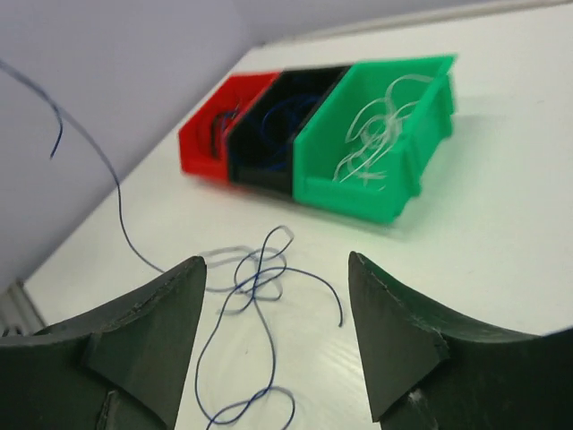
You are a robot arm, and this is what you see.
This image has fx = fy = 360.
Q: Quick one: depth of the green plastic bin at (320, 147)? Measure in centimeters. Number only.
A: 39.9
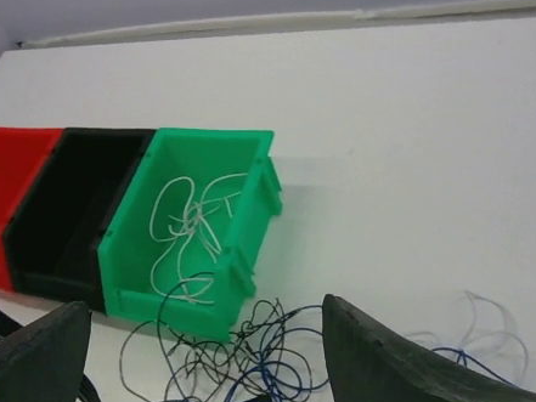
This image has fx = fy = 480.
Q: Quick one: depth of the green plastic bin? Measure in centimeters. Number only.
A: 46.0
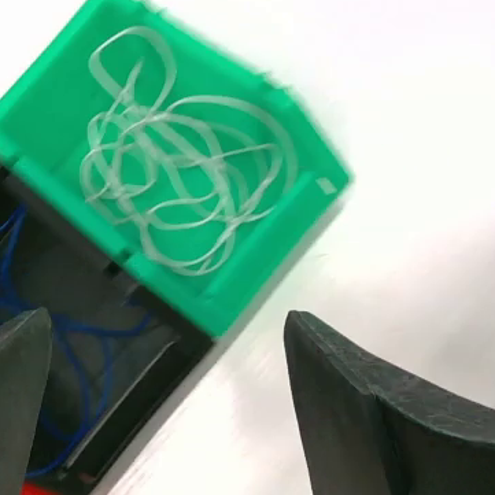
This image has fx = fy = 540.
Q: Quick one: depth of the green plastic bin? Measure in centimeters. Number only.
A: 32.5
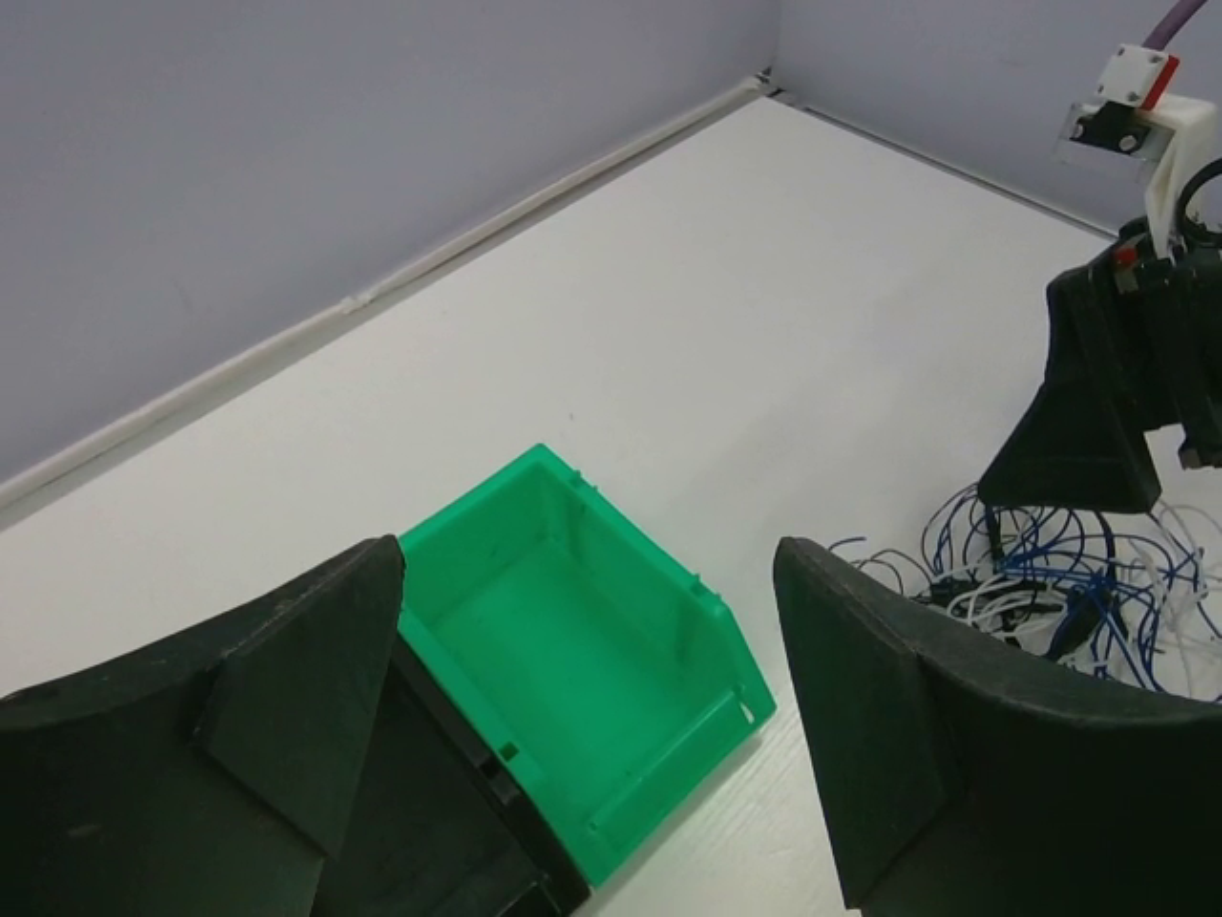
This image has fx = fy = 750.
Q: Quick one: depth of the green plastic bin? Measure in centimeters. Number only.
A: 41.1
